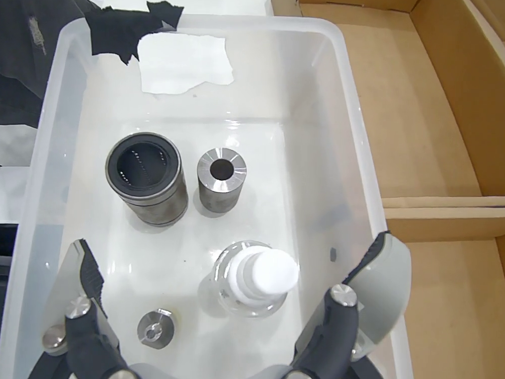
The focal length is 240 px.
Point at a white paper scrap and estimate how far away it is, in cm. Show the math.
Position in the image: (183, 63)
Edge pixels: (139, 66), (228, 58)
Apparent size = √((228 − 139)² + (66 − 58)²) = 89 px
True size ≈ 7.2 cm
Depth = focal length × true size ÷ apparent size = 240 × 7.2 ÷ 89 = 19.4 cm
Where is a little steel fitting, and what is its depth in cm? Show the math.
Position in the image: (154, 327)
Edge pixels: (150, 346), (162, 309)
Apparent size = √((162 − 150)² + (346 − 309)²) = 39 px
True size ≈ 2.5 cm
Depth = focal length × true size ÷ apparent size = 240 × 2.5 ÷ 39 = 15.4 cm
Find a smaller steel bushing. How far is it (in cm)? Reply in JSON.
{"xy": [221, 179], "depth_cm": 19.7}
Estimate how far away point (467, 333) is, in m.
0.202
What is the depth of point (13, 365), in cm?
10.3
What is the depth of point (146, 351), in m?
0.197
